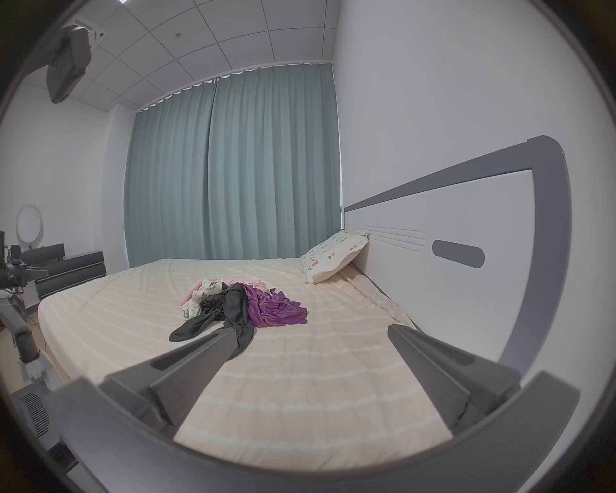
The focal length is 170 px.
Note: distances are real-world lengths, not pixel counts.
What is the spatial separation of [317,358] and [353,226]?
36.18 inches

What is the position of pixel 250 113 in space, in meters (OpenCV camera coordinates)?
(-0.697, -1.636, 1.640)

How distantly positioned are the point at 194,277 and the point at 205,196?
123.8cm

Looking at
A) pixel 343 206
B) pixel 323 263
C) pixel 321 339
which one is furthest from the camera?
pixel 343 206

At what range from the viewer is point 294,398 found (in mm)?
254

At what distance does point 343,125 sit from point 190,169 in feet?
6.198

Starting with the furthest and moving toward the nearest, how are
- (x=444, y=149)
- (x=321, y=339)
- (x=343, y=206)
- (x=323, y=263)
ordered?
(x=343, y=206) → (x=323, y=263) → (x=321, y=339) → (x=444, y=149)

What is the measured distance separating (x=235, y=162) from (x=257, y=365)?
2019mm

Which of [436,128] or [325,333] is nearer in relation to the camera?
[436,128]

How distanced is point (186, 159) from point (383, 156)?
230.0 centimetres

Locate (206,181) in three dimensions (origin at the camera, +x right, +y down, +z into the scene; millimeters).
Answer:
(-1238, -803, 1773)

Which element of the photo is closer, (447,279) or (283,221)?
(447,279)

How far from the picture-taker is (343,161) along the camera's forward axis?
4.925ft

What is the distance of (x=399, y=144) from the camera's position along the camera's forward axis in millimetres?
502

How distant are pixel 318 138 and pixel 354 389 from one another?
6.828 ft

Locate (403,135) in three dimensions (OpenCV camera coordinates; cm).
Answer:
(33.4, -38.5, 46.0)

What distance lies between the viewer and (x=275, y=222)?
182.6 centimetres

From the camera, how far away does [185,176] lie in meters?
1.747

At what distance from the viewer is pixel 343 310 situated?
602 mm

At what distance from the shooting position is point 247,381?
0.951 feet

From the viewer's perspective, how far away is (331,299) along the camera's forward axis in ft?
2.248

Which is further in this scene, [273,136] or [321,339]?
[273,136]

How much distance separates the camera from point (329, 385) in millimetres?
282
